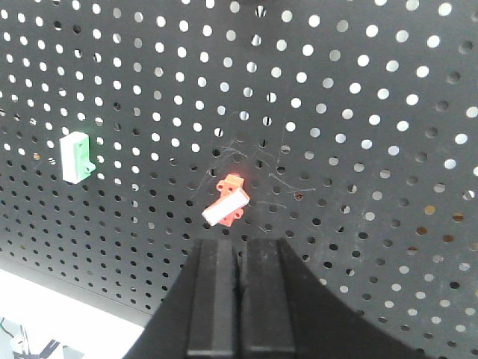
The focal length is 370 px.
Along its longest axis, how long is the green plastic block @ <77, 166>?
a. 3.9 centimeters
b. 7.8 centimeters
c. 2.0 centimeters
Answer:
a. 3.9 centimeters
